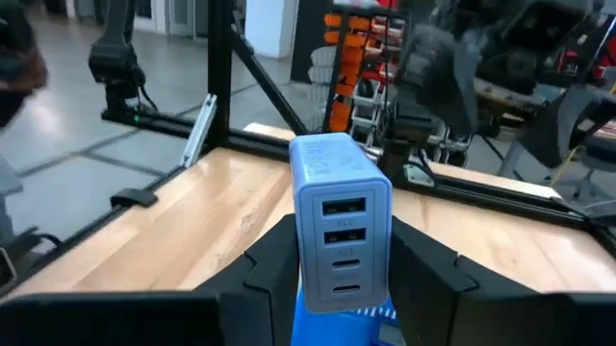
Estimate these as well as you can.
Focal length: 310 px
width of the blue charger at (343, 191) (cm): 3
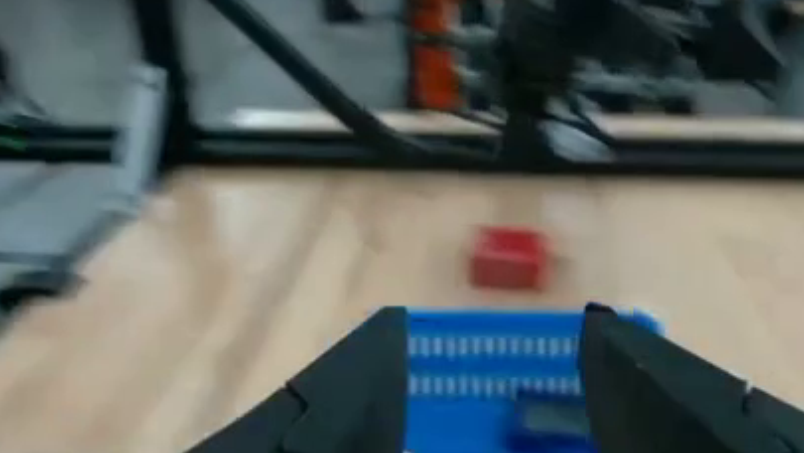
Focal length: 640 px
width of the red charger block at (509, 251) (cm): 5
